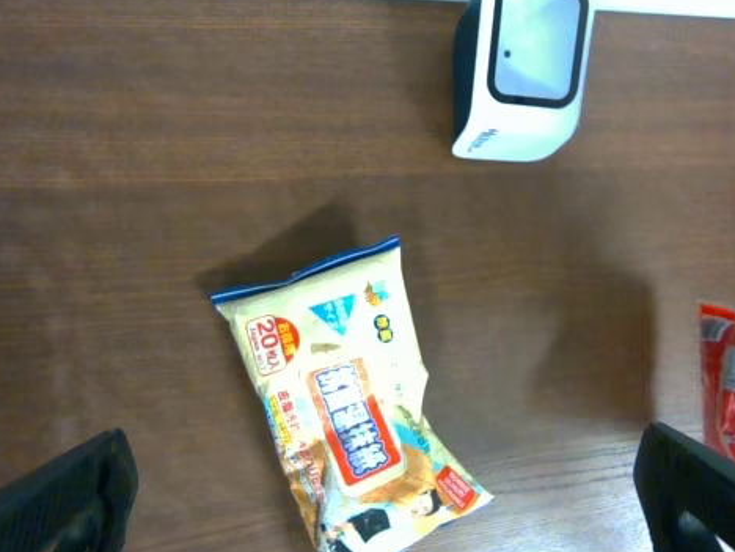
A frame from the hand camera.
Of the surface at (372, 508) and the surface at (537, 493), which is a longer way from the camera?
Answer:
the surface at (537, 493)
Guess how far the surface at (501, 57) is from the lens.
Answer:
36.1 centimeters
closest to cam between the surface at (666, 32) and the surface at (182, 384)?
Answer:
the surface at (182, 384)
